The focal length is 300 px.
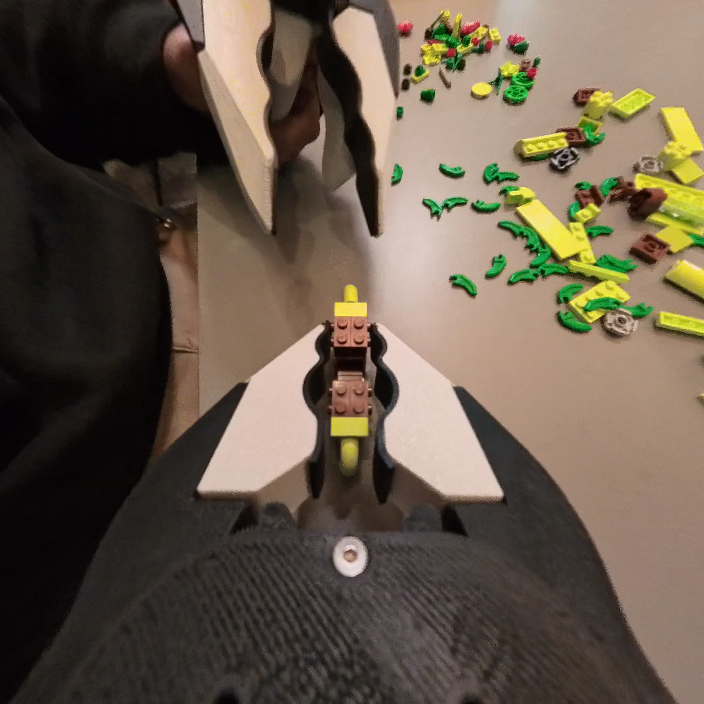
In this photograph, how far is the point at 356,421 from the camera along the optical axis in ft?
0.41

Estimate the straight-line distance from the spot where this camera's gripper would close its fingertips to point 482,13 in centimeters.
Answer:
38.1

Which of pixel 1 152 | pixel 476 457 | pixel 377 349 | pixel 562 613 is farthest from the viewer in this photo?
pixel 1 152

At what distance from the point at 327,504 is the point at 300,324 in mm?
100

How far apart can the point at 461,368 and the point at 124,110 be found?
0.964 feet

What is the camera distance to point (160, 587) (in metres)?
0.05

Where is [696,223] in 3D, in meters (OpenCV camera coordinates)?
(0.219, -0.082, 0.188)

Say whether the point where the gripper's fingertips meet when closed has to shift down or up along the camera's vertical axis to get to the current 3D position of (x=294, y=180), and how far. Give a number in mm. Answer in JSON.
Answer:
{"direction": "up", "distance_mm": 116}

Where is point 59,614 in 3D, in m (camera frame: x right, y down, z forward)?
(-0.139, 0.124, 0.140)

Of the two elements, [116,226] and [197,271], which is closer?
[116,226]

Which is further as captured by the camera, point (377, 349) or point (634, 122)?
point (634, 122)

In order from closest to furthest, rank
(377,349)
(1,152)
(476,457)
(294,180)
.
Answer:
1. (476,457)
2. (377,349)
3. (1,152)
4. (294,180)

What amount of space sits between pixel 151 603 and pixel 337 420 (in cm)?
8.5

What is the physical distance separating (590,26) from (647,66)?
73mm

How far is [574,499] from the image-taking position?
5.51 inches

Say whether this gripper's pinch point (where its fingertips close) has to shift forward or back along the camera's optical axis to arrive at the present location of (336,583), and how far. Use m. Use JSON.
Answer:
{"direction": "back", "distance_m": 0.106}

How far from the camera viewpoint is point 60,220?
152 millimetres

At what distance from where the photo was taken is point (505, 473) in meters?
0.07

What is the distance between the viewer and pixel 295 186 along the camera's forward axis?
223 millimetres

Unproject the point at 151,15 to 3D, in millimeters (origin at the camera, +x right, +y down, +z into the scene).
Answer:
(-128, -215, 189)

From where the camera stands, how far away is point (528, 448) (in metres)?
0.15

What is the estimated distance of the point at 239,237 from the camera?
0.21 meters

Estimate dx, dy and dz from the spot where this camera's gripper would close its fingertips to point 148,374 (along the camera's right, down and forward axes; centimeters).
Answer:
(-10.8, 2.6, 0.5)

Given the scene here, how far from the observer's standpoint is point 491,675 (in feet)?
0.13

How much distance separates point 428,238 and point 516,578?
0.628ft

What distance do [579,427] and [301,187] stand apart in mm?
234

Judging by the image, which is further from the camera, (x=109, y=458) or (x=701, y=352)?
(x=701, y=352)
